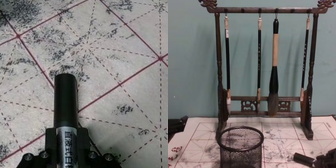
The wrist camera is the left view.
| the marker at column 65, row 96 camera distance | 18.6 cm |
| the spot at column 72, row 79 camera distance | 19.6 cm |
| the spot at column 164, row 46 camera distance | 23.5 cm |
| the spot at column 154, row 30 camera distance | 24.4 cm |
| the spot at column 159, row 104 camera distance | 20.8 cm |
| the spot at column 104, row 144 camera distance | 19.0 cm |
